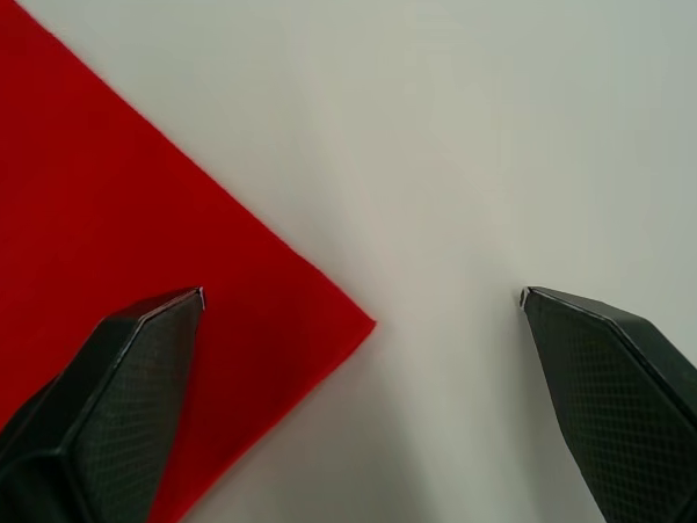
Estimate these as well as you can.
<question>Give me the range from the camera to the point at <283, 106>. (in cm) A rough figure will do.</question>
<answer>About 13 centimeters from the camera.</answer>
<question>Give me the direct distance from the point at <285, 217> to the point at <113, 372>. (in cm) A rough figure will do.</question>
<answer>Close to 7 centimeters.</answer>
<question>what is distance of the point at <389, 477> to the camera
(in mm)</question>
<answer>The depth is 99 millimeters.</answer>
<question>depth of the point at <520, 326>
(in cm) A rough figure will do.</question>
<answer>Maybe 11 centimeters.</answer>
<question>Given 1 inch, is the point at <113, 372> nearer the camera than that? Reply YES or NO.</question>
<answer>NO.</answer>
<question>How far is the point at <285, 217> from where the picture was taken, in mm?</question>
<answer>Maybe 118 millimeters.</answer>
